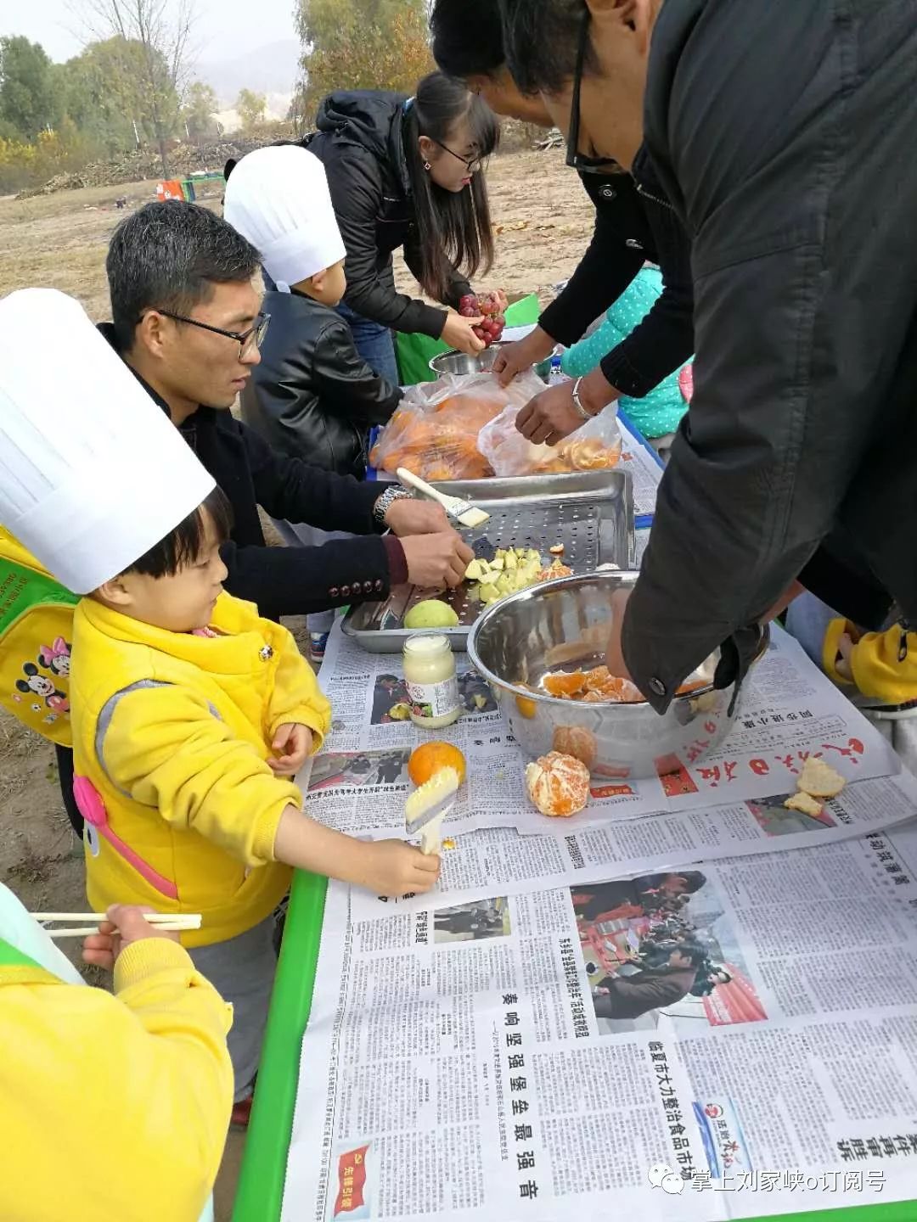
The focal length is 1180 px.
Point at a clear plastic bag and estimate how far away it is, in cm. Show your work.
Location: (447, 425)
Endpoints: (373, 466), (537, 377)
Span in pixels = √((537 − 373)² + (466 − 377)²) = 187 px
Actual span ≈ 29.7 cm
Depth = focal length × actual span / span in pixels = 1180 × 29.7 / 187 = 187.4 cm
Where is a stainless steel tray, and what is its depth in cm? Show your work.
Location: (519, 527)
Endpoints: (345, 632), (628, 483)
Span in pixels = √((628 − 345)² + (632 − 483)²) = 320 px
Actual span ≈ 41.9 cm
Depth = focal length × actual span / span in pixels = 1180 × 41.9 / 320 = 154.5 cm
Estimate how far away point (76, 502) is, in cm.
104.7
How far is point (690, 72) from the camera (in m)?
0.766
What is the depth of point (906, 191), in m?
0.735
